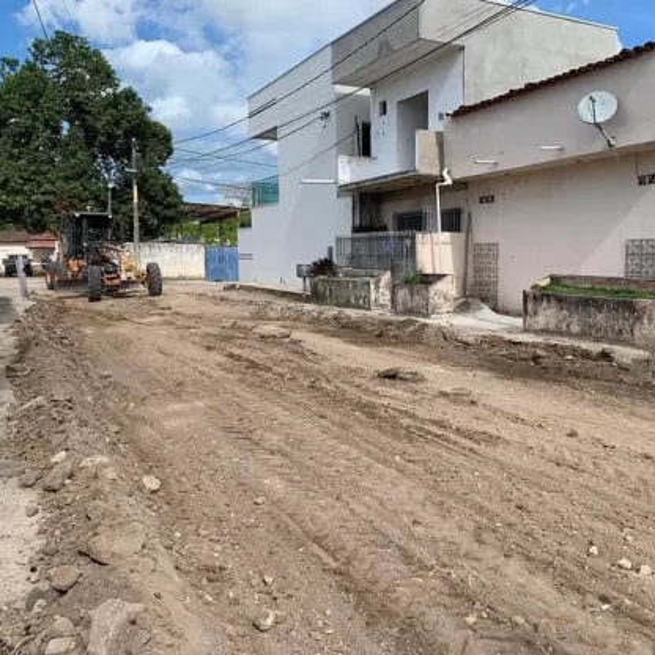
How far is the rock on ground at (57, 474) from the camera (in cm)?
519.3
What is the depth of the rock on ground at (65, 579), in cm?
362.3
